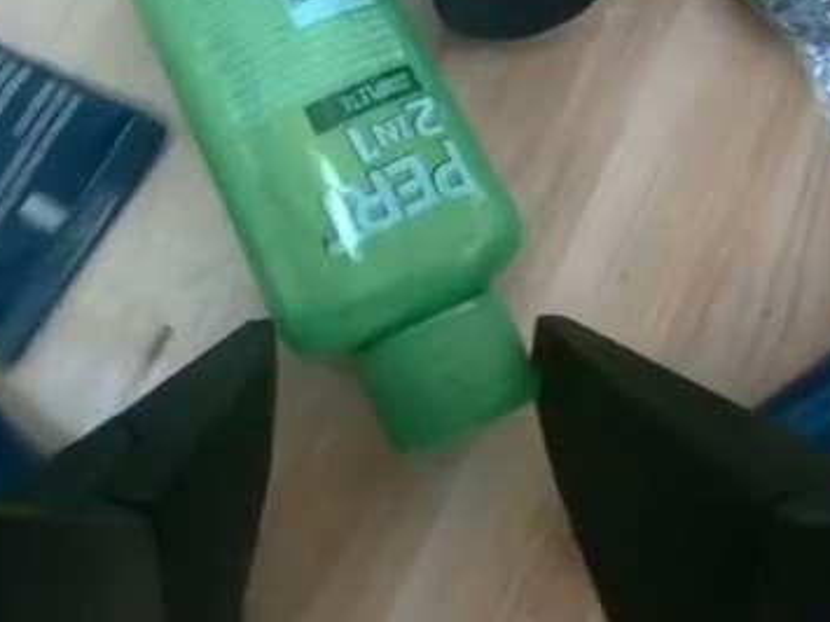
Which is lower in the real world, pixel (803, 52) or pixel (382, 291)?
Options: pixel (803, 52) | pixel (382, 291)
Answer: pixel (803, 52)
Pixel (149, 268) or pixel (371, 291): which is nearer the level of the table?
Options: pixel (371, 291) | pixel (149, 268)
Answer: pixel (149, 268)
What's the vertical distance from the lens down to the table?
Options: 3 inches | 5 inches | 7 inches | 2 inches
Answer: 5 inches
